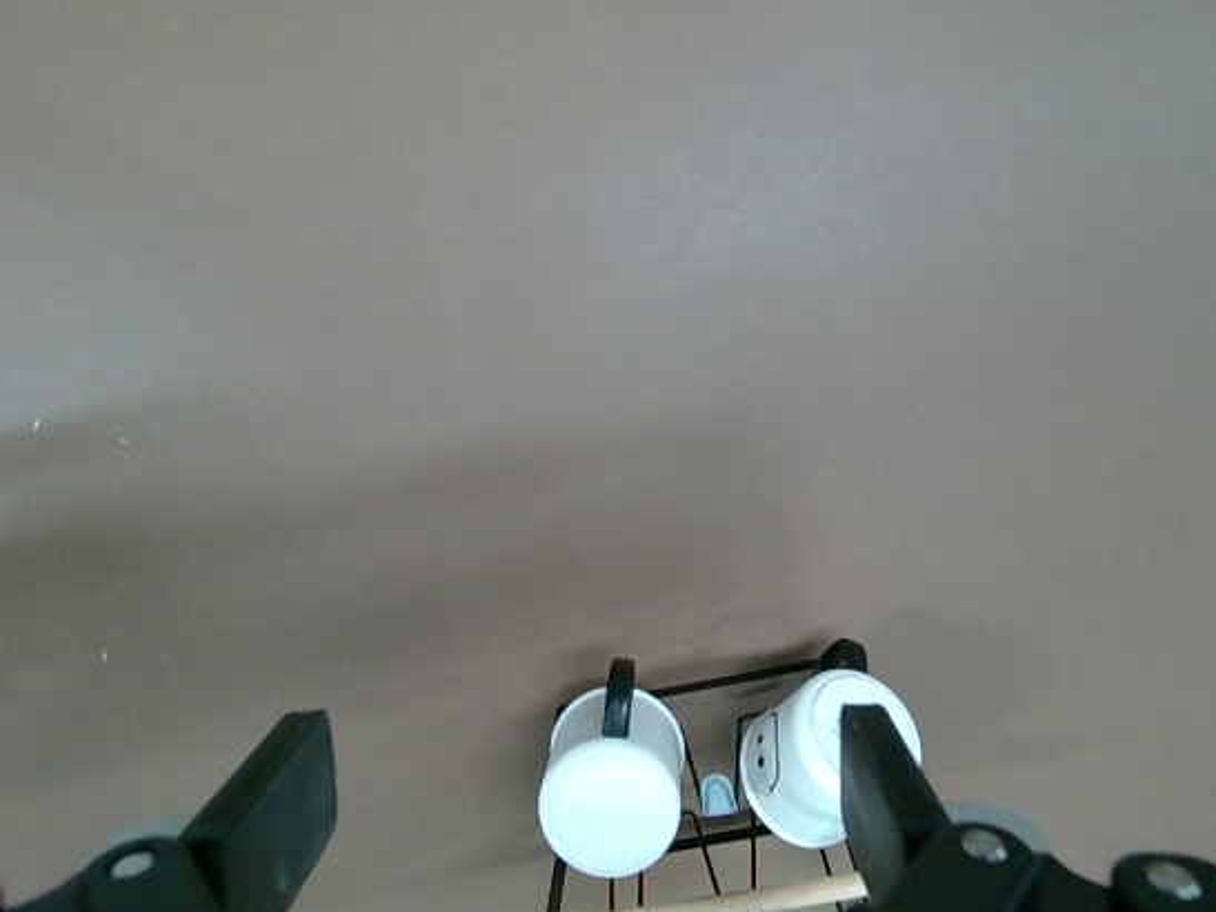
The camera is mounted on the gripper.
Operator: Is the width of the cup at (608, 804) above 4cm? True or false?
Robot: True.
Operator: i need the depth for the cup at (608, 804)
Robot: 52.1cm.
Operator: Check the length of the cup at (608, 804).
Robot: 13.0cm.
